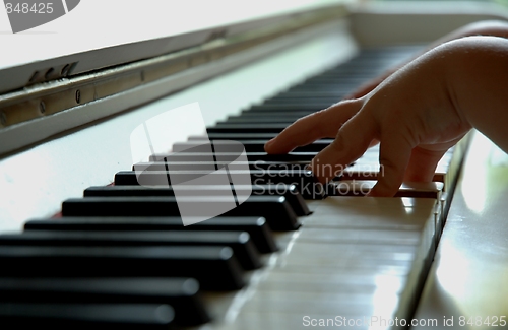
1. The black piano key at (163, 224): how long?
92 mm or so.
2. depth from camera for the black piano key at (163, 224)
It's 389 mm away.
